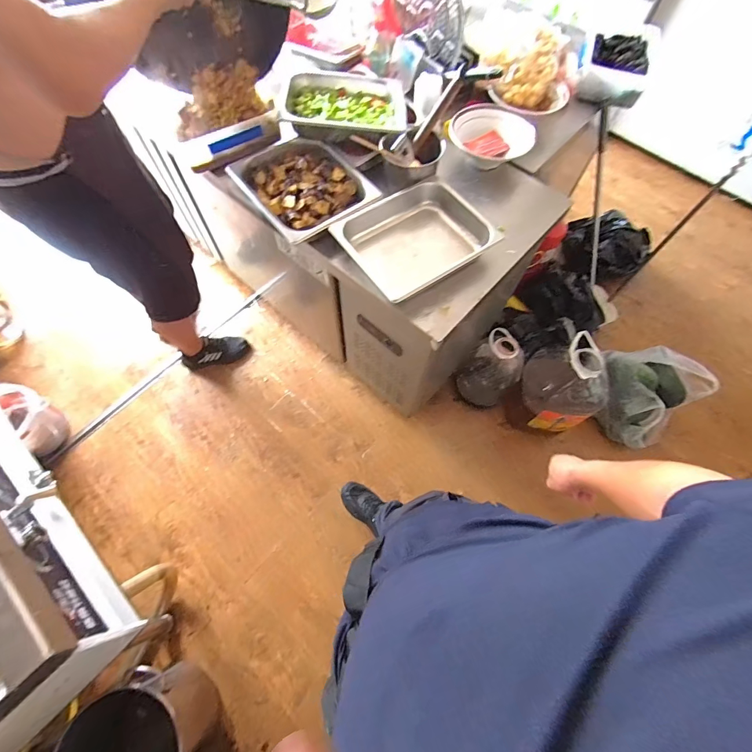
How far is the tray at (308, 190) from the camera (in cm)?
96.0
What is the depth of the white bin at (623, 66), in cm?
119.8
